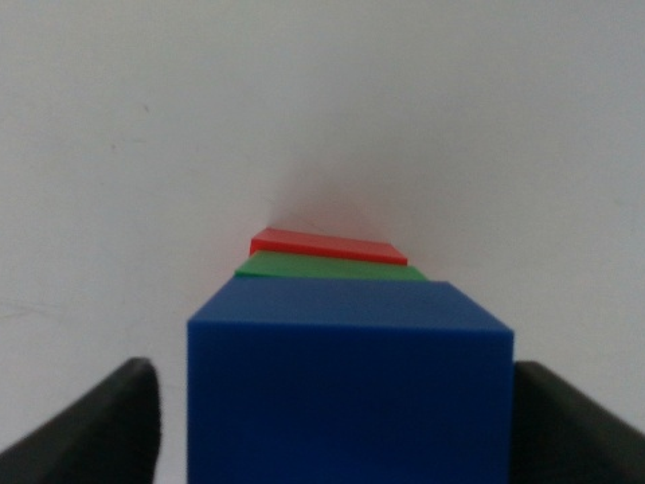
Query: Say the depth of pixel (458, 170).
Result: 24.6 cm
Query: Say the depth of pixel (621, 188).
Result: 24.9 cm
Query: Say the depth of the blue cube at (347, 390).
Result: 9.9 cm
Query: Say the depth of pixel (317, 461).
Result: 10.0 cm
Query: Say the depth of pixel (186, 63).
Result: 23.4 cm
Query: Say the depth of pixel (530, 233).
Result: 24.9 cm
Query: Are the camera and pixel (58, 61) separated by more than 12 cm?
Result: yes
